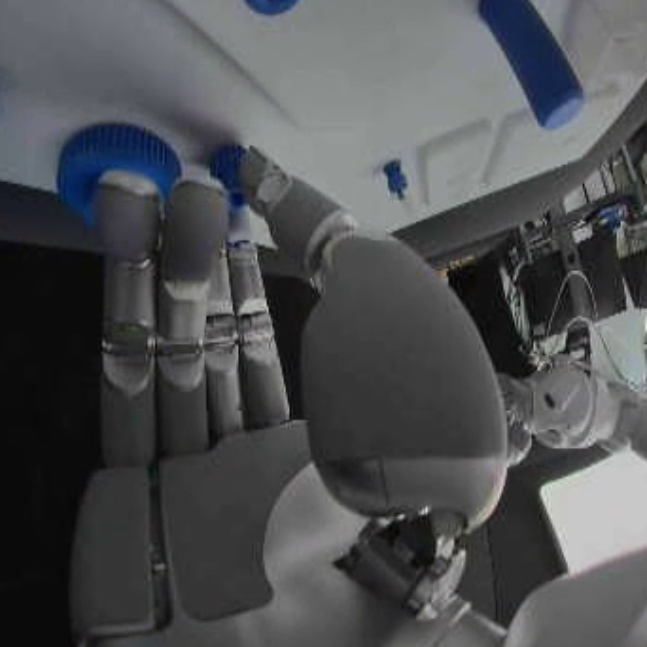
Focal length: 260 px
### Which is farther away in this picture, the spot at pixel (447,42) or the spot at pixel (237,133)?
Looks like the spot at pixel (237,133).

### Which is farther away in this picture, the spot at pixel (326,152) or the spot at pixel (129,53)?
Looks like the spot at pixel (326,152).

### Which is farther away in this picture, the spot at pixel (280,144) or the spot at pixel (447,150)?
Looks like the spot at pixel (447,150).

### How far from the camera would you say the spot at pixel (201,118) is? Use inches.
Roughly 3.2 in.

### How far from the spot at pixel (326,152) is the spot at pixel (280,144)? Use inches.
approx 1.1 in

